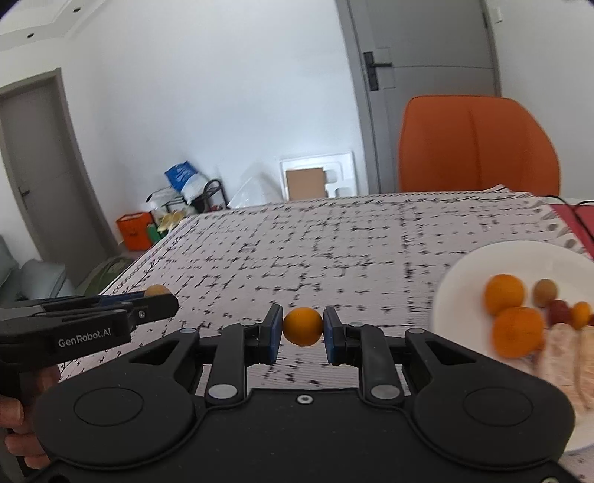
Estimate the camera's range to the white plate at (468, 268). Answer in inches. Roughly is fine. About 8 in.
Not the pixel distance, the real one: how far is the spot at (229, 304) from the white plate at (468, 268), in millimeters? About 234 mm.
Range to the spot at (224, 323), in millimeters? About 257 mm.
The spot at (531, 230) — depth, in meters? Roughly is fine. About 0.27 m.
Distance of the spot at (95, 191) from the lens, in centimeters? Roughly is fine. About 217 cm.
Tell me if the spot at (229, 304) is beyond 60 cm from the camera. No.
